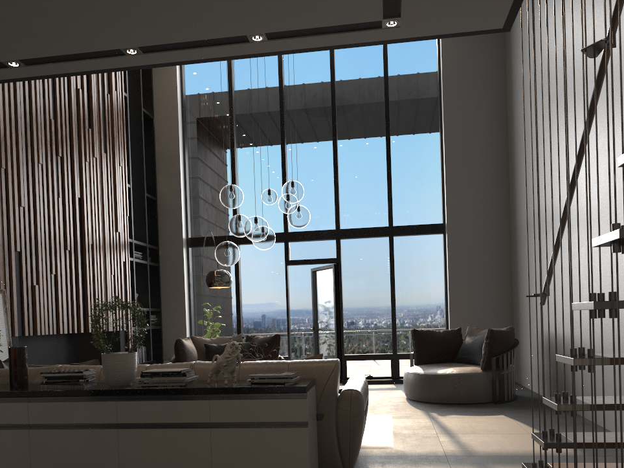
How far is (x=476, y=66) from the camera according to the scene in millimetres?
9266

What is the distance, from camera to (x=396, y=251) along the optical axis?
9.29 meters

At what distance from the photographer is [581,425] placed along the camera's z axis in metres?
5.07

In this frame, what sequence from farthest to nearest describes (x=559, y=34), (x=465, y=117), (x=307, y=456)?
(x=465, y=117), (x=559, y=34), (x=307, y=456)

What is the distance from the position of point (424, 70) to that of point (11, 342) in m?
7.32

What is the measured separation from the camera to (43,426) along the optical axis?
10.9 feet

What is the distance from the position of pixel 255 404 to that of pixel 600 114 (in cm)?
408

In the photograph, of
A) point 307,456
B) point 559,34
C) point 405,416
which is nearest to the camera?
point 307,456

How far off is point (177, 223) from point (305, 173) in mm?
2296

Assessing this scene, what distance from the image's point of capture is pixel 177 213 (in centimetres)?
960

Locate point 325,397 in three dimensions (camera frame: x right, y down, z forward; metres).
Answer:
(0.09, 1.03, 3.49)

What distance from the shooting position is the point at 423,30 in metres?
3.36

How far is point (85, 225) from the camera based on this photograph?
6.91m

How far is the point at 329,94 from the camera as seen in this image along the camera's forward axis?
32.2 ft

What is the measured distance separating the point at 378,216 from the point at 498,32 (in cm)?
606

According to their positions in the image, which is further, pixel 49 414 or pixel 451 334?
pixel 451 334

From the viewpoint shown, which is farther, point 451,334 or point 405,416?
point 451,334

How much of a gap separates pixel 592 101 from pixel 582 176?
3578mm

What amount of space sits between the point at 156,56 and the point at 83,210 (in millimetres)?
3932

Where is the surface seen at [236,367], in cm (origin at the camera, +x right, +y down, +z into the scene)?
(-50, 87, 363)

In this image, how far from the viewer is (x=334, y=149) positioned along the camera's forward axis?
31.3 feet

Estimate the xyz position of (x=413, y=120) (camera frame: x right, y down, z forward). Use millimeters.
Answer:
(1629, -1789, 9557)

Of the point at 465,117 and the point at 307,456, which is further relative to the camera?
the point at 465,117
